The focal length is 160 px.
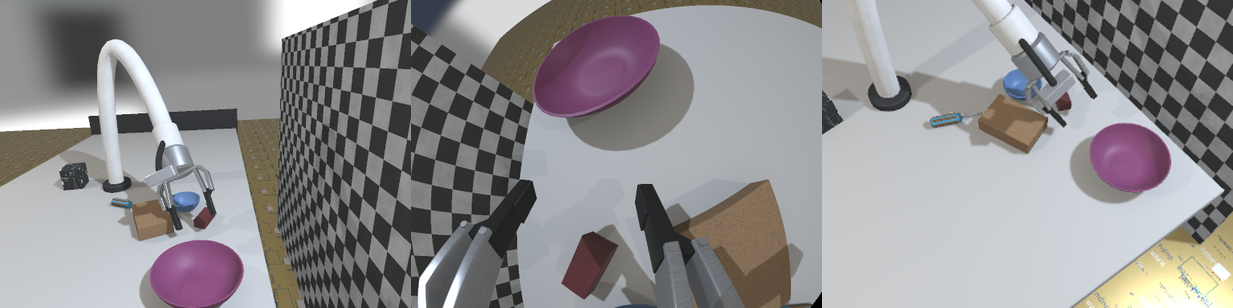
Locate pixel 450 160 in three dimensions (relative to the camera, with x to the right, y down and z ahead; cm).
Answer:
(-39.4, 2.1, 23.7)

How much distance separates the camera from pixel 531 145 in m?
0.201

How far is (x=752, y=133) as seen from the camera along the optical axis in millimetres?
111

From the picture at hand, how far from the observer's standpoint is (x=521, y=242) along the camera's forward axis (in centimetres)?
17.0

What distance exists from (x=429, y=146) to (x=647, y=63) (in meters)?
0.458

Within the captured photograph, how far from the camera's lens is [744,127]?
0.378ft

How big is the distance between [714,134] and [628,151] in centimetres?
8.2

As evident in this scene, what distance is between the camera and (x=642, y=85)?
16.3 cm

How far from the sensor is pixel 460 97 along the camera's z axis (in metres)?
0.254

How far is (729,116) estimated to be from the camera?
4.84 inches

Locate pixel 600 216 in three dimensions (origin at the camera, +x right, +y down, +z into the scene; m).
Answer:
(-0.014, 0.059, 0.144)

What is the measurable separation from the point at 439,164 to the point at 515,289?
462mm

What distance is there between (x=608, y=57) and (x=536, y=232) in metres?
0.243

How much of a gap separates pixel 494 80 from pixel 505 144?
0.207m

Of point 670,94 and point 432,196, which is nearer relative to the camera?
point 670,94

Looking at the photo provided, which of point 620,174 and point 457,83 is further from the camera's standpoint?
point 457,83

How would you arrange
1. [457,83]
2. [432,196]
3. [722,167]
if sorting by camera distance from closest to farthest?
[722,167] < [432,196] < [457,83]

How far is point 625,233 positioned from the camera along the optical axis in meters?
0.132

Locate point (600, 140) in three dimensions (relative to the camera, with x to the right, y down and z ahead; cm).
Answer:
(-1.7, -1.3, 16.4)

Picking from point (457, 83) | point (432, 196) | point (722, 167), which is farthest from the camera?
point (457, 83)

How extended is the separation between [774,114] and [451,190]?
581 mm

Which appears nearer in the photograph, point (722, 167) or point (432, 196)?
point (722, 167)

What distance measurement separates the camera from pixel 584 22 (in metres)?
1.433
